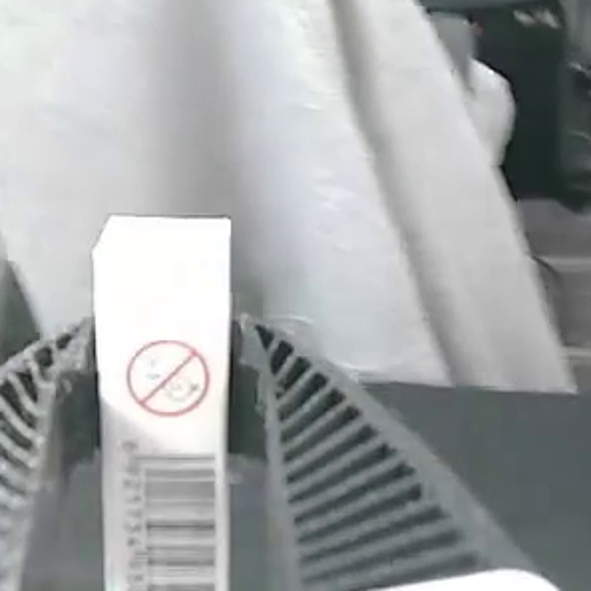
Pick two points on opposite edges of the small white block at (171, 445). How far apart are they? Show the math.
Real size ≈ 1.7 cm
Opposite edges: (102, 445), (227, 445)
Size in pixels = 227 - 102 = 125 px
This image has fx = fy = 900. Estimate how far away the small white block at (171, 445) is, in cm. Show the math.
Distance from the camera = focal length × real size / size in pixels = 900 × 1.7 / 125 = 12.2 cm
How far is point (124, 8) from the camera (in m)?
0.514
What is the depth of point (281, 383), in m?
0.115
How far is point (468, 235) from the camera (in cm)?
57.3
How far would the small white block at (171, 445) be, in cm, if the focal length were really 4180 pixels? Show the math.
Distance from the camera = focal length × real size / size in pixels = 4180 × 1.7 / 125 = 56.8 cm
